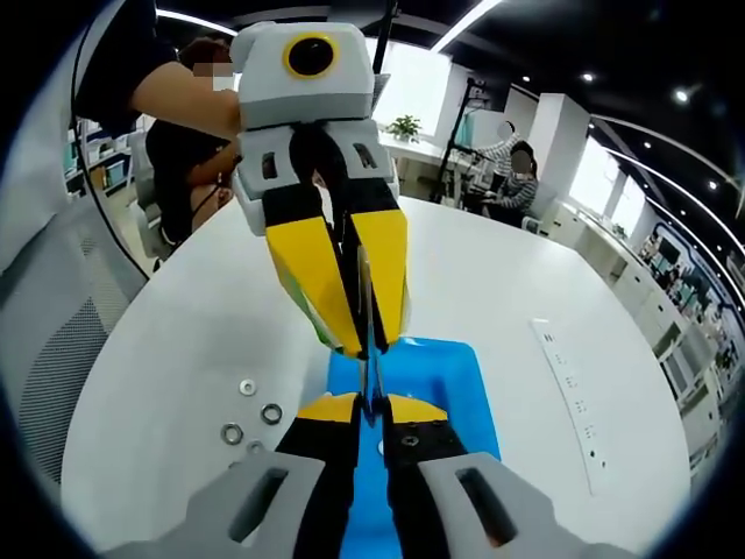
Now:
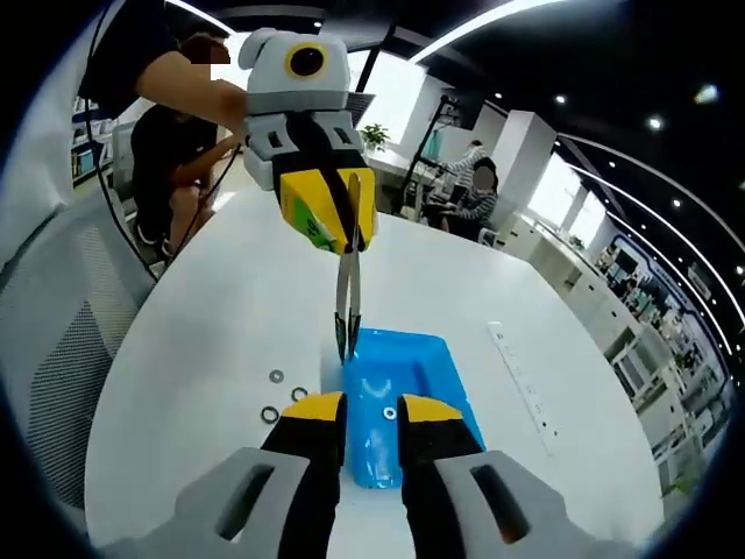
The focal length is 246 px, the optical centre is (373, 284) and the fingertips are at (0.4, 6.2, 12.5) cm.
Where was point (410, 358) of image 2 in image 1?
[432, 371]
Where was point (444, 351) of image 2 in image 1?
[471, 362]
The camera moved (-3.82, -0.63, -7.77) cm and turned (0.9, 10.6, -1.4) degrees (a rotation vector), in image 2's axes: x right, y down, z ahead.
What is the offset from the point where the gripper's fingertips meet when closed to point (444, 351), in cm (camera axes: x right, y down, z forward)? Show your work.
Same point in image 1: (471, 362)
Lens distortion: too large to triangulate
Depth by eye ≈ 28.0 cm
Right of the camera ≈ 8.5 cm
Down from the camera ≈ 8.0 cm
From the fingertips = (right, down, depth) − fingertips = (8.5, 8.0, 28.0) − (0.4, 6.2, 12.5) = (8.1, 1.8, 15.5) cm
If I closed now, would that point be between the fingertips? no
